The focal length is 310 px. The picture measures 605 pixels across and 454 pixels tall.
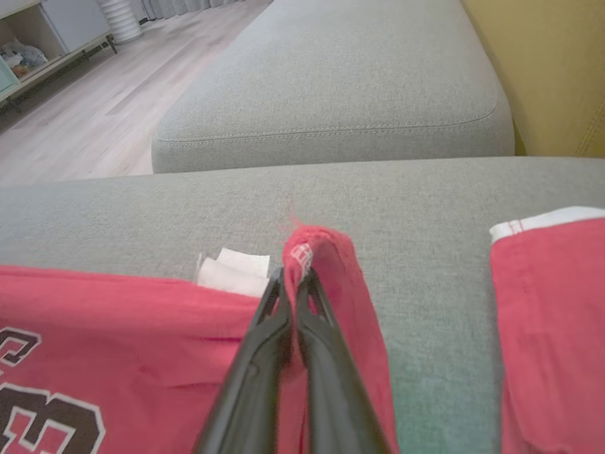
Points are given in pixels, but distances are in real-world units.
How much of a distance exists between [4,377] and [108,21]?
3.306 meters

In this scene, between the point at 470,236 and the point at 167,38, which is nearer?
the point at 470,236

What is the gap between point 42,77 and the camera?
204.3 centimetres

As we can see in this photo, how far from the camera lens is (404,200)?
24.4 cm

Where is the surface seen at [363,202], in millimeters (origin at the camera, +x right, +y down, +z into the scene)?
(48, -19, 248)

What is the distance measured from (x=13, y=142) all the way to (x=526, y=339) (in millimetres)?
2249

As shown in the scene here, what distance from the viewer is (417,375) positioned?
0.146m

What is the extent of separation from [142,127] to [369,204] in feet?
4.686

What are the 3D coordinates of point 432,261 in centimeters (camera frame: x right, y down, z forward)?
(8.0, 2.1, 19.3)

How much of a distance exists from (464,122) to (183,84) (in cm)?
165.3

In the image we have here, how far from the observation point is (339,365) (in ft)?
0.206

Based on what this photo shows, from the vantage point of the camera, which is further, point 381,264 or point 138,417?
point 381,264

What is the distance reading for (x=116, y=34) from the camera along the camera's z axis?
2.657 meters

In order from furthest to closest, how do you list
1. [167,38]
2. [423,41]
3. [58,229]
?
[167,38], [423,41], [58,229]

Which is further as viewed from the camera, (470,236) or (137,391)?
(470,236)

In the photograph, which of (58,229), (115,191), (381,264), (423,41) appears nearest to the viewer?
(381,264)

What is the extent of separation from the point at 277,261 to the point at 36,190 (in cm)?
35.8

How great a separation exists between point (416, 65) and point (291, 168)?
0.928 ft

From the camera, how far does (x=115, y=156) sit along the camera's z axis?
1.242 m

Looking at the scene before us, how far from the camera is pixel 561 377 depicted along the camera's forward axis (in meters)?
0.113

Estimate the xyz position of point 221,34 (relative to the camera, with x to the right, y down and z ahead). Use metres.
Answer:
(-0.584, -1.383, 2.303)

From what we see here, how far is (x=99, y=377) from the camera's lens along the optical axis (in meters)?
0.159

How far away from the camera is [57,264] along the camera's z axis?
24.4 centimetres
